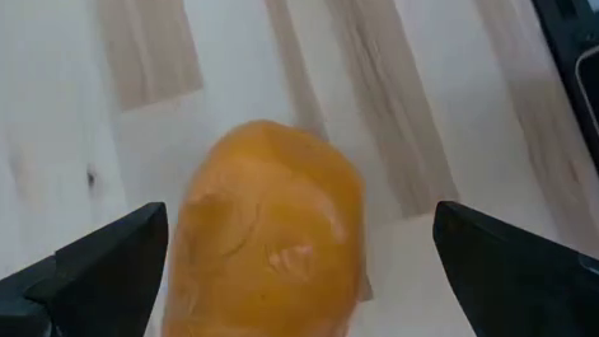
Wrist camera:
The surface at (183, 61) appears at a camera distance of 16.6 cm.
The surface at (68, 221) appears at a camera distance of 15.9 cm.
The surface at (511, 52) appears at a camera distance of 16.7 cm.
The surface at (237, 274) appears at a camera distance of 10.8 cm.
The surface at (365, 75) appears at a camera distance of 16.6 cm.
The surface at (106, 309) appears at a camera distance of 7.3 cm.
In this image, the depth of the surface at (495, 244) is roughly 8.6 cm.
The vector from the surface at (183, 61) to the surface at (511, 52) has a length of 13.1 cm.
